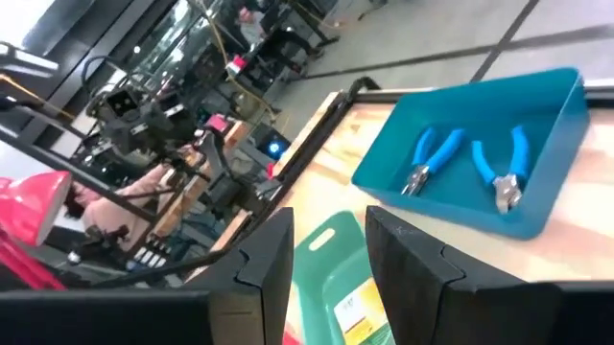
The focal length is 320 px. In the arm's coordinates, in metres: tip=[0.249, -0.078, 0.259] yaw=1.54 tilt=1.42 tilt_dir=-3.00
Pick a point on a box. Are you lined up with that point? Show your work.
Box: pixel (535, 101)
Where the gripper would land if lowered vertically: below the picture
Error right in the picture ≈ 0.137 m
Error up in the picture ≈ 0.276 m
Picture right, in the arm's axes = (cos(yaw), sin(yaw)) = (cos(1.54), sin(1.54)) = (0.031, 1.000)
Picture up, in the arm's axes = (-sin(yaw), cos(yaw)) = (-1.000, 0.031)
Move = error right × picture right + error up × picture up = 0.137 × (0.031, 1.000) + 0.276 × (-1.000, 0.031) = (-0.272, 0.146) m
New position = tip + move = (0.249, -0.078) + (-0.272, 0.146) = (-0.023, 0.068) m
Length of the move = √((-0.272)² + 0.146²) = 0.309 m
Lined up (within 0.02 m)? 0.309 ≥ 0.02, so no
